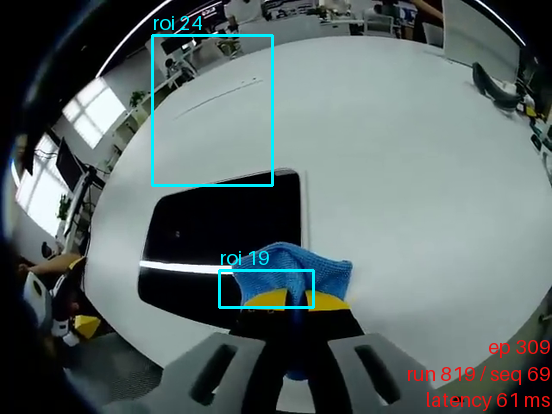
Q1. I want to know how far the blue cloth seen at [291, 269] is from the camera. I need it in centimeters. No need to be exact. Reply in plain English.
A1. From the lens, the blue cloth seen at [291, 269] is about 11 cm away.

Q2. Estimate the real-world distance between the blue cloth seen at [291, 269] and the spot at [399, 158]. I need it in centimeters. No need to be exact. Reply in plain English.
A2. In the real scene, the blue cloth seen at [291, 269] and the spot at [399, 158] are separated by 16 cm, point to point.

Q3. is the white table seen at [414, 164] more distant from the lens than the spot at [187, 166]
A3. no

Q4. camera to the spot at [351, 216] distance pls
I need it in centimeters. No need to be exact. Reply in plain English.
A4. The spot at [351, 216] has a depth from the camera of 15 cm.

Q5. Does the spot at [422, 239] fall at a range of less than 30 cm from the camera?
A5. yes

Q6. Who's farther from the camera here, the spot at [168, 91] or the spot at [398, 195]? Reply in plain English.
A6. Comparing the spot at [168, 91] with the spot at [398, 195], the object at greater depth is the spot at [168, 91].

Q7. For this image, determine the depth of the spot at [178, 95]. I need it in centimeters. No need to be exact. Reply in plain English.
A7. From the viewpoint of this photo, the spot at [178, 95] is 65 cm away.

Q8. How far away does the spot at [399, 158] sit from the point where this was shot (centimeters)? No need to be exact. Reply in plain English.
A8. The spot at [399, 158] has a depth from the camera of 17 cm.

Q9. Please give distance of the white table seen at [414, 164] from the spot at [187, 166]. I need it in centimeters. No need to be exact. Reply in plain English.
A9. In the real scene, the white table seen at [414, 164] and the spot at [187, 166] are separated by 32 cm, point to point.

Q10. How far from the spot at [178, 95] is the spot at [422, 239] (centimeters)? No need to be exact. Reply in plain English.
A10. The spot at [178, 95] lies at a distance from the spot at [422, 239] of about 102 cm.

